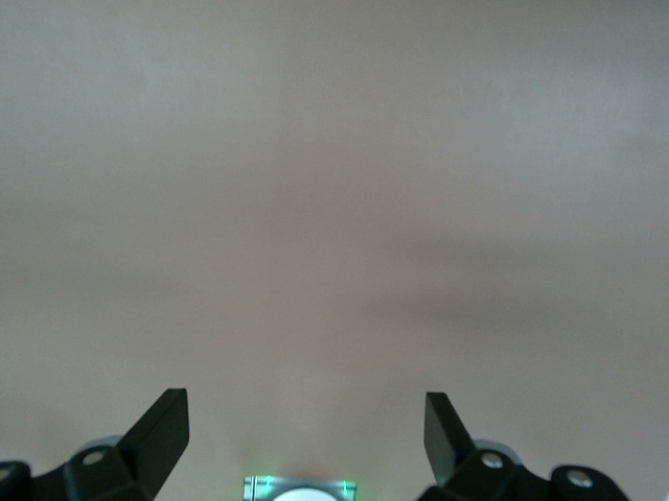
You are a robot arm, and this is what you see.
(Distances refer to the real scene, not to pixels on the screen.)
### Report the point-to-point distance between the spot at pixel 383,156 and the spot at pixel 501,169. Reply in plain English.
I get 16.7 cm.

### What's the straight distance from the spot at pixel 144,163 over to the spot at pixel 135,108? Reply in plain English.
Just about 7.1 cm.

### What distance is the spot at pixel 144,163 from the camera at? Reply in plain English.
Looks like 54.2 cm.

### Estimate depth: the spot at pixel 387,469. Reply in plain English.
69.4 cm from the camera.

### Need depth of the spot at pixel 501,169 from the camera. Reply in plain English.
The depth is 56.2 cm.

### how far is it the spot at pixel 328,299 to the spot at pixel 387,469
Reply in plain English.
Looks like 33.3 cm.

